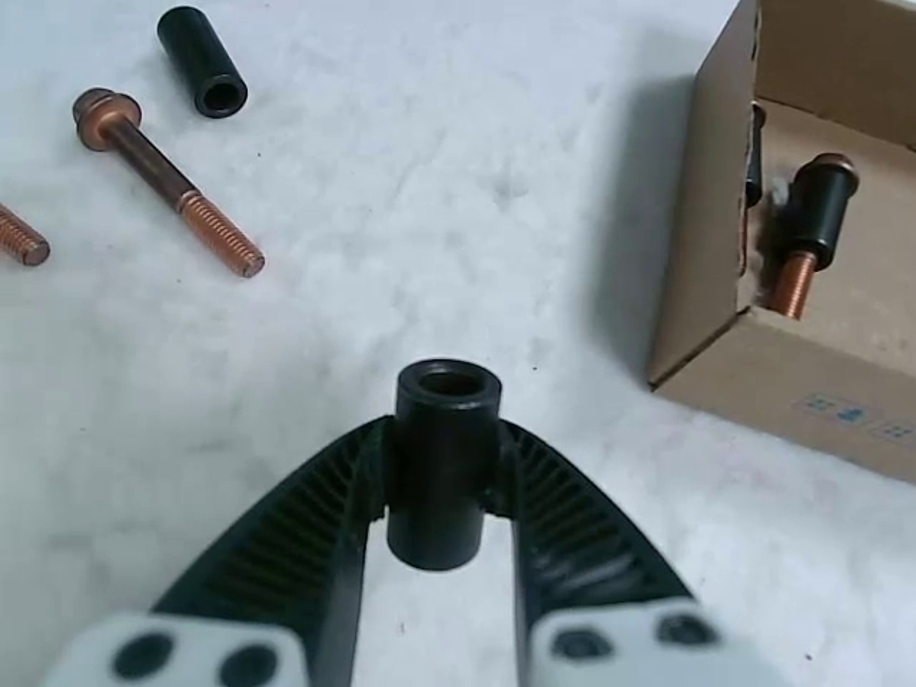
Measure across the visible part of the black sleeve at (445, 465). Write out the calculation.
Physical size ≈ 4.1 cm
Opposite edges: (439, 359), (452, 569)
Size in pixels = √((452 − 439)² + (569 − 359)²) = 210 px
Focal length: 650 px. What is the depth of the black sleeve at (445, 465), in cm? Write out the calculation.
Depth = focal length × physical size / size in pixels = 650 × 4.1 / 210 = 12.7 cm
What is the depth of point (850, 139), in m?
0.250
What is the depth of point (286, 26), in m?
0.247
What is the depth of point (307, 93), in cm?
23.2
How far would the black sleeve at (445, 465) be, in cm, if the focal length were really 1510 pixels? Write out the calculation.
Depth = focal length × physical size / size in pixels = 1510 × 4.1 / 210 = 29.5 cm
